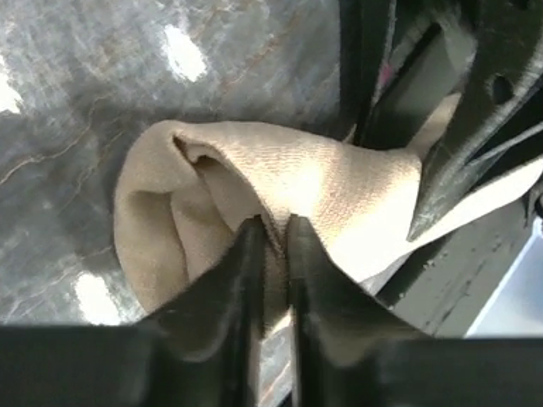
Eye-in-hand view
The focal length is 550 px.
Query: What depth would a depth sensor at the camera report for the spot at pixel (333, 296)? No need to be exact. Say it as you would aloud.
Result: four inches
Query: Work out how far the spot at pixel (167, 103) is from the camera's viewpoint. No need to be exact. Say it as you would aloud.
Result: six inches
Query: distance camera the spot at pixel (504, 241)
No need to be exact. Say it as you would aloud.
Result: seventeen inches
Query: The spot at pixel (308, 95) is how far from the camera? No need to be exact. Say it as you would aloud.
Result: eight inches
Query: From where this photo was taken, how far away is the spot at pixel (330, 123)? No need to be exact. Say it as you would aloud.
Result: eight inches
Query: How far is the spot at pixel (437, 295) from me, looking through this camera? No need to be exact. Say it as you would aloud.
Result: fourteen inches
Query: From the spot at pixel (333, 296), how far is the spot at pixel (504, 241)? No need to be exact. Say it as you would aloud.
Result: fifteen inches
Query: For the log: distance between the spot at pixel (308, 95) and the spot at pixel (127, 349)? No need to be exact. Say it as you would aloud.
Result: seven inches
